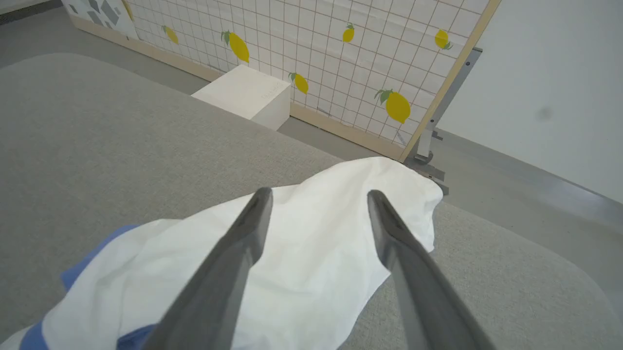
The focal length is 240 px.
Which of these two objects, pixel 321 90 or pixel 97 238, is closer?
pixel 97 238

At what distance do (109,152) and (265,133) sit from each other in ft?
0.672

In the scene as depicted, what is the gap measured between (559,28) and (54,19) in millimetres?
2369

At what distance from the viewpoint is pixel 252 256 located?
0.082 metres

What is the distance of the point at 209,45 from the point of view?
927 millimetres

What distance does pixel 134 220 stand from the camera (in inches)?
9.74

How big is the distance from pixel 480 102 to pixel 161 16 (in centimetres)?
123.6

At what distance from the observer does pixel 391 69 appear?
0.677 metres

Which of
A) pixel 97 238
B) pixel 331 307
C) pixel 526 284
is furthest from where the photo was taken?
pixel 526 284

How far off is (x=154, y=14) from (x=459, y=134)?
1302mm

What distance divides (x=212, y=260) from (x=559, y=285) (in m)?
0.404

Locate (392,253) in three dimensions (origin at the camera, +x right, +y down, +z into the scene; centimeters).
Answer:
(2.7, 2.6, 7.8)

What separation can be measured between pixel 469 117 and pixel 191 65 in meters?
1.149

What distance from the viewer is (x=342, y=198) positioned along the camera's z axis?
0.254 meters

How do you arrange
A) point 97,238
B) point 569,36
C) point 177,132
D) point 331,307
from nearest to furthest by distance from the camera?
1. point 331,307
2. point 97,238
3. point 177,132
4. point 569,36

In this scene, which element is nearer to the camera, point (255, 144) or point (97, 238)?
point (97, 238)

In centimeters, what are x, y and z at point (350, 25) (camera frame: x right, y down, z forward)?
(11.2, -40.9, 64.8)

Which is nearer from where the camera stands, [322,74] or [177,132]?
[177,132]

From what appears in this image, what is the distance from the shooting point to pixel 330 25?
673 mm

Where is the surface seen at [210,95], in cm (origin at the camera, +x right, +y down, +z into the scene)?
(-32.1, -25.7, 78.0)

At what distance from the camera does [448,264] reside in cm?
26.4

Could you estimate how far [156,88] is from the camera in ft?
1.355

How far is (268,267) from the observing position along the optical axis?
201mm
